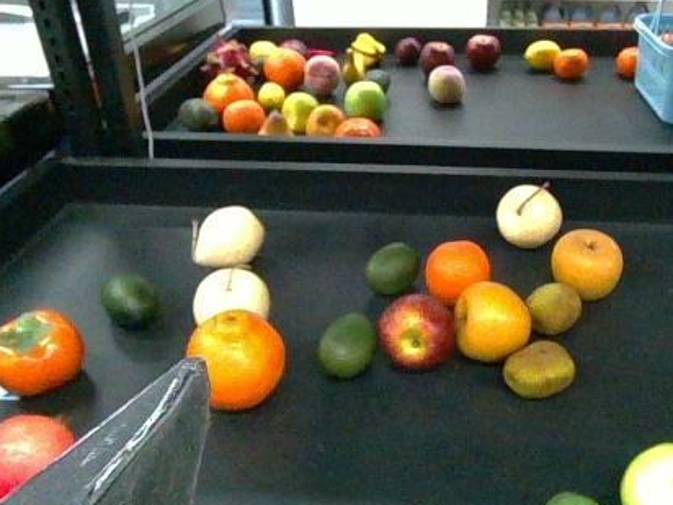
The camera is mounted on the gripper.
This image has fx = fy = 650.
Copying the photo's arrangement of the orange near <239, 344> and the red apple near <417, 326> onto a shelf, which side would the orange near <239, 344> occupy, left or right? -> left
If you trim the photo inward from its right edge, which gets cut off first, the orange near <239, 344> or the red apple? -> the red apple
